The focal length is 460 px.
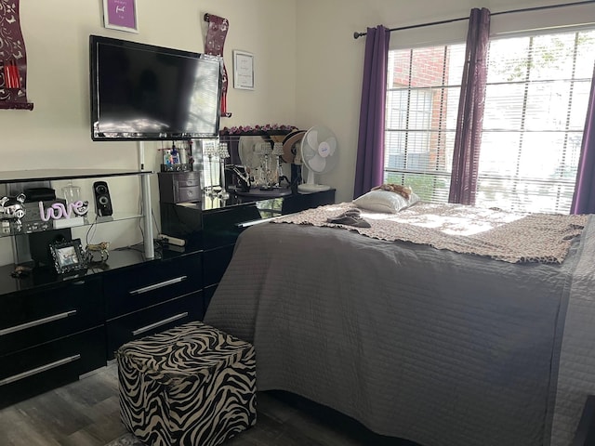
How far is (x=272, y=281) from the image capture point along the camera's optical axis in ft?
7.07

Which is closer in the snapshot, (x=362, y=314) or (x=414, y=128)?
(x=362, y=314)

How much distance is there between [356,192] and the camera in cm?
412

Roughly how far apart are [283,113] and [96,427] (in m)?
3.21

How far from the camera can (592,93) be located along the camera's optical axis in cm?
302

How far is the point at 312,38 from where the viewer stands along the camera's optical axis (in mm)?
4367

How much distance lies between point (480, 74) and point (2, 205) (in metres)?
3.23

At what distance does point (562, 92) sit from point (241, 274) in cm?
267

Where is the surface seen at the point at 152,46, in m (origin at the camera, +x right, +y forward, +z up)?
(-0.90, 2.84, 1.10)

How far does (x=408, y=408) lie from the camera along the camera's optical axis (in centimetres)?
176

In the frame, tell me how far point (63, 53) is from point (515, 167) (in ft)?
10.6

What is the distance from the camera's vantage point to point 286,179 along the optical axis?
4.39 m

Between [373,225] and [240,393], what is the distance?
106 cm

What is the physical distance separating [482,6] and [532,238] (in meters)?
2.15

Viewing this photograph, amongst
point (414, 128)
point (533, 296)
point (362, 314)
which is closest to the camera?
point (533, 296)

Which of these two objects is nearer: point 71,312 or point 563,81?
point 71,312

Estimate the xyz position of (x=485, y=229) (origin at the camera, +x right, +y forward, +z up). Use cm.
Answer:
(97, 237, -3)

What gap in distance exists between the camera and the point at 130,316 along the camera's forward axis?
2729mm

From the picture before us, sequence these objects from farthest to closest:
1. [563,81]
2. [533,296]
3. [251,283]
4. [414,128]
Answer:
[414,128]
[563,81]
[251,283]
[533,296]

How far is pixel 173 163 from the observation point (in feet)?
11.1

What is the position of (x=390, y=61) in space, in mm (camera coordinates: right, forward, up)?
(820, 4016, 1416)

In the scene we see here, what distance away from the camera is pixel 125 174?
264cm

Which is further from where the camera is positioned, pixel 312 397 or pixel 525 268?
pixel 312 397
